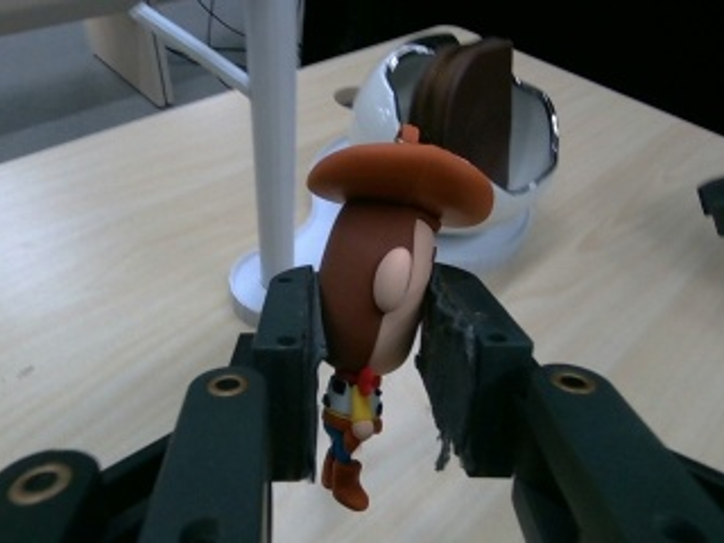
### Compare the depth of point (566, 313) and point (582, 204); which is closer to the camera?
point (566, 313)

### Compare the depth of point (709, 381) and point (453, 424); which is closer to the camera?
point (453, 424)

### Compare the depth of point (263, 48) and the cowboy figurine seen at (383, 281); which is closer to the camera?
the cowboy figurine seen at (383, 281)

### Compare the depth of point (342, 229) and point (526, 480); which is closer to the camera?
point (526, 480)

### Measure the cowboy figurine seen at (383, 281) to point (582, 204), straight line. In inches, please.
14.4 in

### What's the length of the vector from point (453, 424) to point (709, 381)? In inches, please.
11.2 in

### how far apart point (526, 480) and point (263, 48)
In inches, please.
7.1 in

